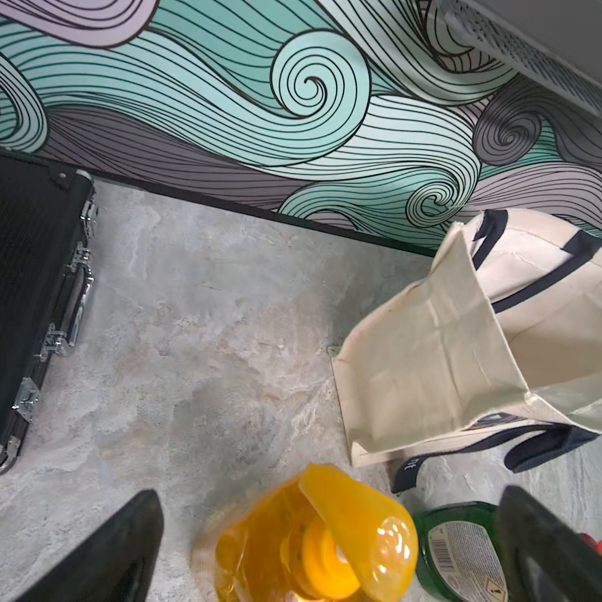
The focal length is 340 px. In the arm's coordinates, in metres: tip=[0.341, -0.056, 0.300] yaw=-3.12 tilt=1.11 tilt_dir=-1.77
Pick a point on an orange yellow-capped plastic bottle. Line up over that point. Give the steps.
Orange yellow-capped plastic bottle: pixel (303, 555)
Where the gripper would land: (247, 524)
Error right in the picture ≈ 0.020 m
Error up in the picture ≈ -0.012 m
Picture right, in the arm's axes = (cos(yaw), sin(yaw)) = (cos(-3.12), sin(-3.12)) = (-1.000, -0.022)
Picture up, in the arm's axes = (-sin(yaw), cos(yaw)) = (0.022, -1.000)
Move = error right × picture right + error up × picture up = 0.020 × (-1.000, -0.022) + (-0.012) × (0.022, -1.000) = (-0.020, 0.012) m
New position = tip + move = (0.341, -0.056) + (-0.020, 0.012) = (0.321, -0.044) m
Distance to move = √((-0.020)² + 0.012²) = 0.023 m
Already lined up (within 0.02 m)? 0.023 ≥ 0.02, so no
